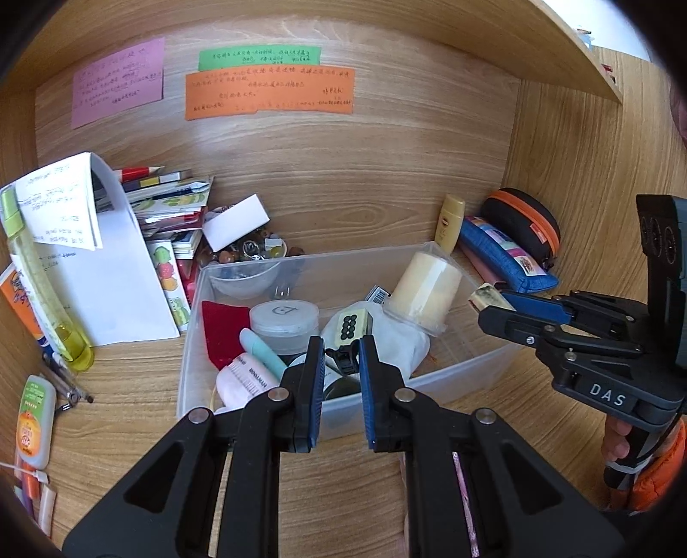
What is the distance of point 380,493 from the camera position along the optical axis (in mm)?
146

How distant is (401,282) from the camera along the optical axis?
9.65 inches

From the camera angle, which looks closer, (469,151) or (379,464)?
(379,464)

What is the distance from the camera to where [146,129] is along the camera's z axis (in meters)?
0.215

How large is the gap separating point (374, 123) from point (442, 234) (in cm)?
20.8

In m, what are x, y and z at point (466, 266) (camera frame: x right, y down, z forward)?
(0.206, -0.020, 0.412)

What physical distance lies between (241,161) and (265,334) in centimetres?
21.5

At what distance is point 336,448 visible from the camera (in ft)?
0.582

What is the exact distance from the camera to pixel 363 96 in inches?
11.21

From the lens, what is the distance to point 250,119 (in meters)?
0.262

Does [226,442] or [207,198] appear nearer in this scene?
[226,442]

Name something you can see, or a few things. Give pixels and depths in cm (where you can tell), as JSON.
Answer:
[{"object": "small black clip", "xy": [347, 359], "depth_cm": 12.6}, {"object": "clear plastic bin", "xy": [455, 382]}, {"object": "yellow-green bottle", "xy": [39, 279]}, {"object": "eraser", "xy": [485, 296], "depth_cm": 15.7}]

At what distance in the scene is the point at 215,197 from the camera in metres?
0.301

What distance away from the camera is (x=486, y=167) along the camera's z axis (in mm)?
402

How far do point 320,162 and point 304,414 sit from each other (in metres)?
0.317

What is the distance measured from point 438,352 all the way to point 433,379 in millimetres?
118

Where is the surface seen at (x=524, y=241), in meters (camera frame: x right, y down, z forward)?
(0.277, -0.056, 0.336)

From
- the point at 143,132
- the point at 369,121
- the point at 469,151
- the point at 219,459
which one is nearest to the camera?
the point at 219,459
